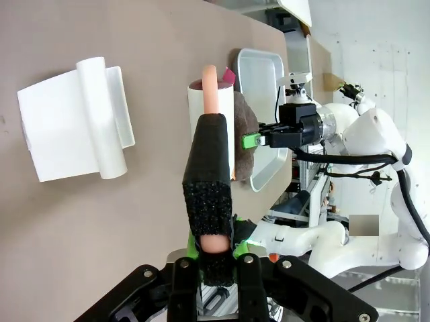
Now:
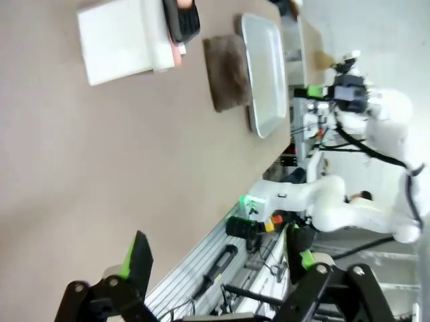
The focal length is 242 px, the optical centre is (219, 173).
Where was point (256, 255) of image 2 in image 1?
hidden
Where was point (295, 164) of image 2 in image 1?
[299, 190]
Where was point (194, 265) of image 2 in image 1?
hidden
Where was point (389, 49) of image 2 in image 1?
[399, 69]
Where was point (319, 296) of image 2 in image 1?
on the gripper
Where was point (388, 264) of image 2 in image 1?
[387, 288]
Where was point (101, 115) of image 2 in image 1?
[58, 211]
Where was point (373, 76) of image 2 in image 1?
[382, 97]
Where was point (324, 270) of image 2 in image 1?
on the gripper
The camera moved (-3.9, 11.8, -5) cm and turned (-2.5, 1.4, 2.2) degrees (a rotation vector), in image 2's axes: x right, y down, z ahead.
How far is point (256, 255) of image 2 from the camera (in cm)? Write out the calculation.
In image 1: hidden, so can't triangulate
Depth by eye: about 111.0 cm
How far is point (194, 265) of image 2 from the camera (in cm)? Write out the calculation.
In image 1: hidden, so can't triangulate
Depth by eye: about 74.1 cm
